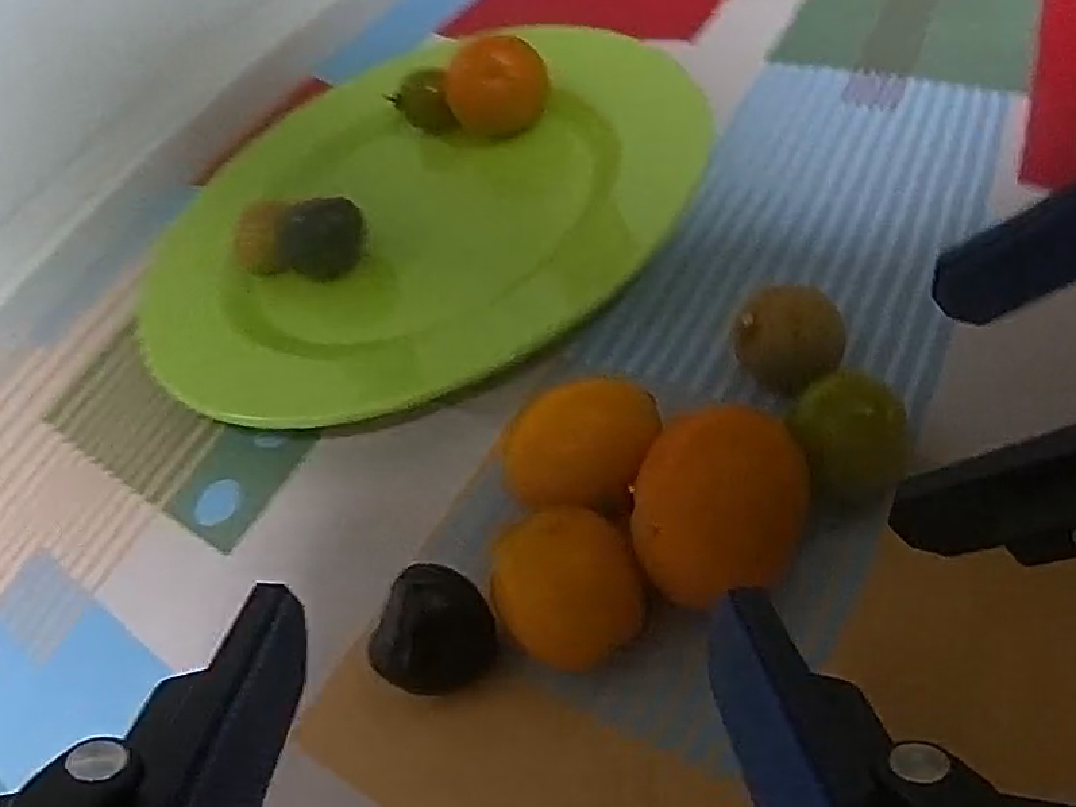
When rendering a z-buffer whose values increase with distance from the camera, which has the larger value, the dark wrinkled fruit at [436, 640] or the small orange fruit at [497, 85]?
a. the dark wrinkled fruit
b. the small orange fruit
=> b. the small orange fruit
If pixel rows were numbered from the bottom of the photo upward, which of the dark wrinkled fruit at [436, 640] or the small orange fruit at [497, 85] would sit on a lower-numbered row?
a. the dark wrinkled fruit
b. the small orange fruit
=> a. the dark wrinkled fruit
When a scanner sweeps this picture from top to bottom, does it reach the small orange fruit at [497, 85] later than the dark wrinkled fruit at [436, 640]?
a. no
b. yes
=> a. no
